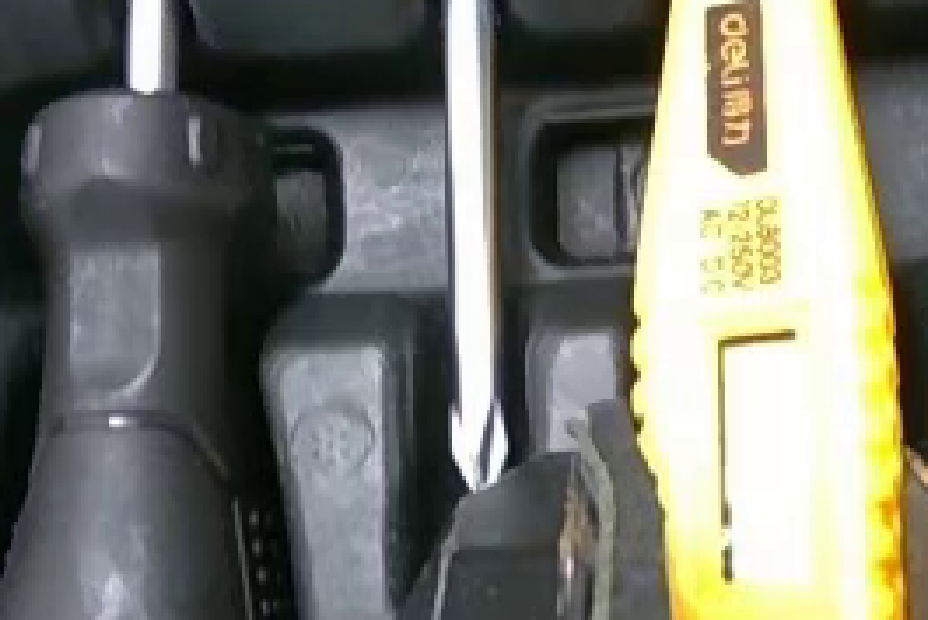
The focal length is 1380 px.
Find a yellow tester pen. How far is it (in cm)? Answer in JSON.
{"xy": [765, 302], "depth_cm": 9.9}
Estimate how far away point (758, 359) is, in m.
0.098
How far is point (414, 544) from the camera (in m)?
0.107
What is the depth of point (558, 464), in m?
0.094
